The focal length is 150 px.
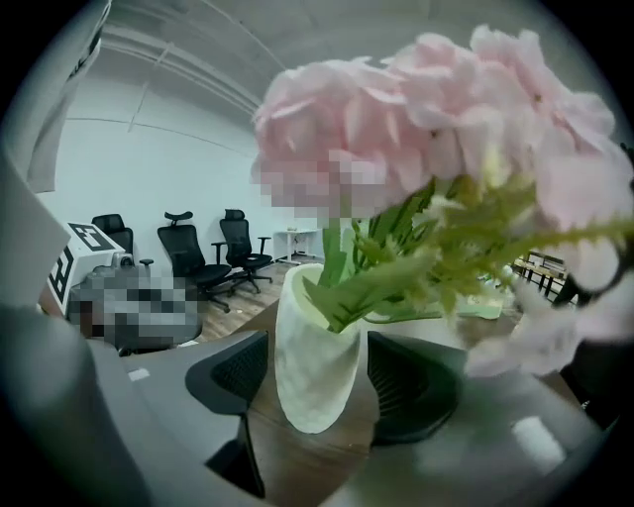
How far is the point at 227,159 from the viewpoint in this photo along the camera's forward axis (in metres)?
1.908

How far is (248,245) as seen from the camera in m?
2.236

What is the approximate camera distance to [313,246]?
419.6 centimetres

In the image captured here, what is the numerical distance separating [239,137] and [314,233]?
2.859 m

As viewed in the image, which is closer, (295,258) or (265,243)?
(265,243)

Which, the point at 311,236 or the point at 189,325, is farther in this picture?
the point at 311,236

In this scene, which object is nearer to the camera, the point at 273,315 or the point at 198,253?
the point at 273,315

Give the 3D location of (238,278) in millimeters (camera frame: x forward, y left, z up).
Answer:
(2198, 1236, -353)

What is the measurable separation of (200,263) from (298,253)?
2820 mm

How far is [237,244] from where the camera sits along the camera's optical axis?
6.466 ft

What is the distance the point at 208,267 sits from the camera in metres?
1.525

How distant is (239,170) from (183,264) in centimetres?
175.8

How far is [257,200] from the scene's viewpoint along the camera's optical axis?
2629 millimetres

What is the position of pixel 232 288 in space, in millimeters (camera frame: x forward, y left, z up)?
(1934, 1190, -456)

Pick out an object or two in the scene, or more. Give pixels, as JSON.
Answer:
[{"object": "vase", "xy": [315, 366]}, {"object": "flowers", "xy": [425, 130]}]

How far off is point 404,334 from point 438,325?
4.72 inches

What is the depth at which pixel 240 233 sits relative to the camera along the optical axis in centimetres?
214.2

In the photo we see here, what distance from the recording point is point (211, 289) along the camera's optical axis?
1747 mm
